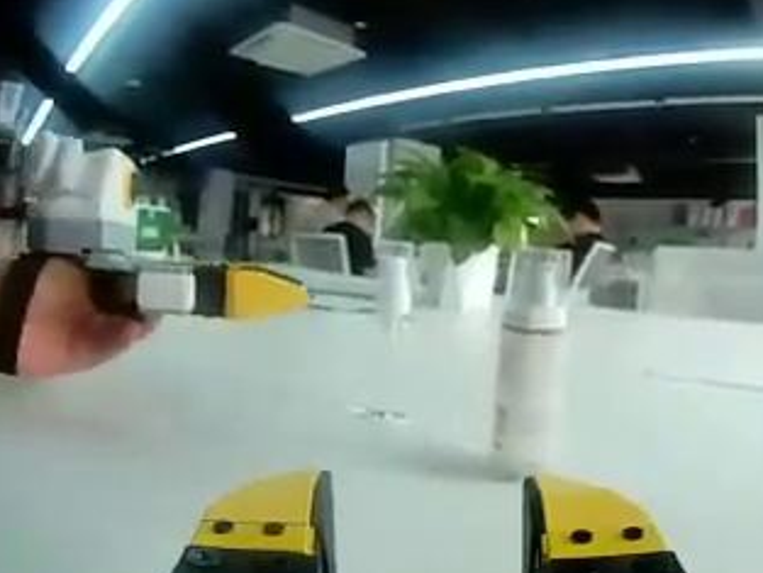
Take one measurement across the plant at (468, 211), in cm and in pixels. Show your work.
Actual span ≈ 19.8 cm
Edge pixels: (453, 151), (479, 250)
Apparent span = √((479 − 453)² + (250 − 151)²) = 102 px
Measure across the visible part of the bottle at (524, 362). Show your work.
Actual span ≈ 3.4 cm
Edge pixels: (499, 361), (564, 364)
Apparent span = √((564 − 499)² + (364 − 361)²) = 65 px
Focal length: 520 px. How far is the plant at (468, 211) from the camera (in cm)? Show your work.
Depth = focal length × actual span ÷ apparent span = 520 × 19.8 ÷ 102 = 100.9 cm
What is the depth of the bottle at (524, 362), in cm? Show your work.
Depth = focal length × actual span ÷ apparent span = 520 × 3.4 ÷ 65 = 27.2 cm
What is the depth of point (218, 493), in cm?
20.0
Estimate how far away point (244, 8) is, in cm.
348.2
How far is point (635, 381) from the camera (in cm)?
48.0
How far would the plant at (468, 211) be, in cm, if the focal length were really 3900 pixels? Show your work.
Depth = focal length × actual span ÷ apparent span = 3900 × 19.8 ÷ 102 = 757.1 cm
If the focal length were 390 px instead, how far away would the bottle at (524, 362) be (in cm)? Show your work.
Depth = focal length × actual span ÷ apparent span = 390 × 3.4 ÷ 65 = 20.4 cm
